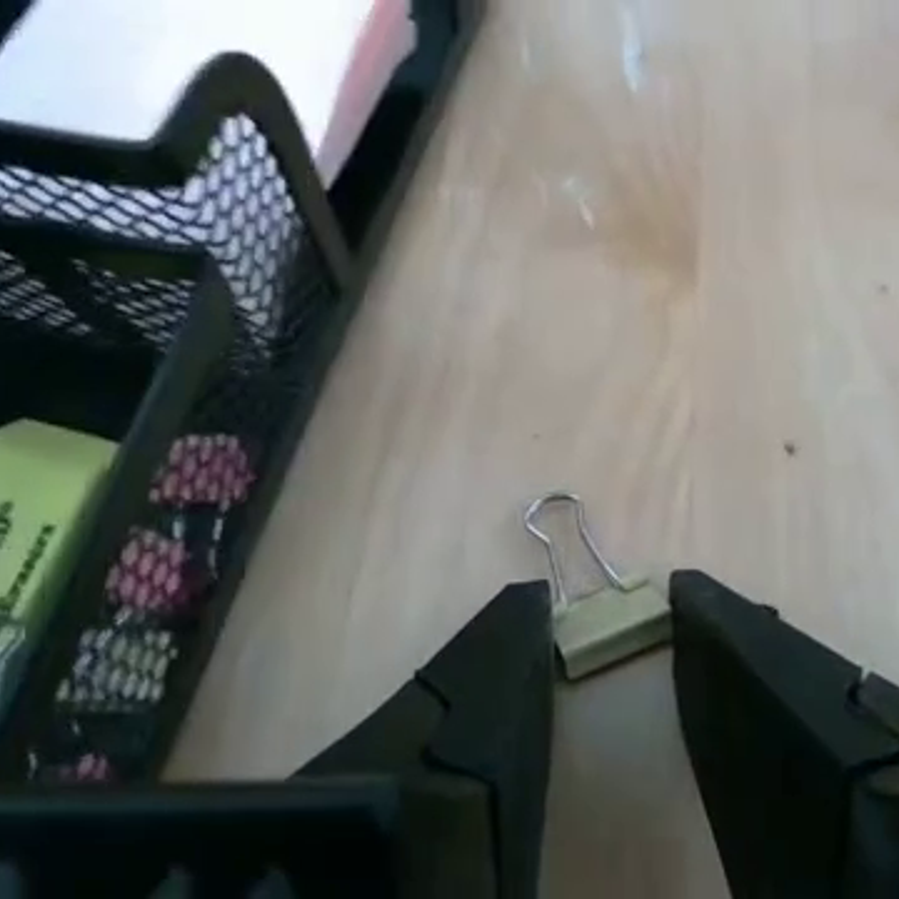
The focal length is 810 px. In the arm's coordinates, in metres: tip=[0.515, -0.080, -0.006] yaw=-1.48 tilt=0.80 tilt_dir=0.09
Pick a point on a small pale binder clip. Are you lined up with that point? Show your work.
Small pale binder clip: pixel (605, 623)
Where the gripper would land, going straight down: (606, 600)
Error right in the image ~ 0.000 m
Error up in the image ~ -0.004 m
Image right, in the arm's axes = (cos(yaw), sin(yaw)) = (cos(-1.48), sin(-1.48)) = (0.091, -0.996)
Image up, in the arm's axes = (-sin(yaw), cos(yaw)) = (0.996, 0.091)
Move = error right * image right + error up * image up = 0.000 * (0.091, -0.996) + (-0.004) * (0.996, 0.091) = (-0.004, 0.000) m
New position = tip + move = (0.515, -0.080) + (-0.004, 0.000) = (0.511, -0.080) m
Length of the move = sqrt((-0.004)**2 + 0.000**2) = 0.004 m
Lined up (within 0.02 m)? 0.004 < 0.02, so yes
